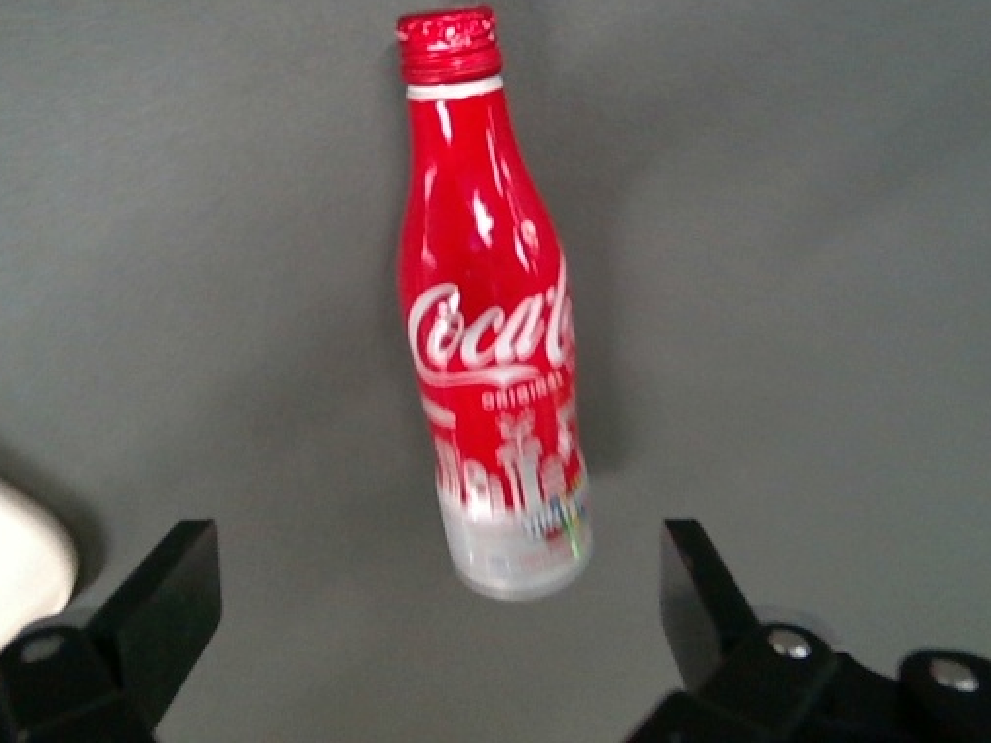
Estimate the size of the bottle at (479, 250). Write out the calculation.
Actual size: about 17.6 cm
Edge pixels: (451, 10), (520, 597)
Size in the image = sqrt((520 - 451)^2 + (597 - 10)^2) = 591 px
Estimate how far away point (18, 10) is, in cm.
22.0
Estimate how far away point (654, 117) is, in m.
0.244
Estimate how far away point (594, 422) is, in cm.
28.5
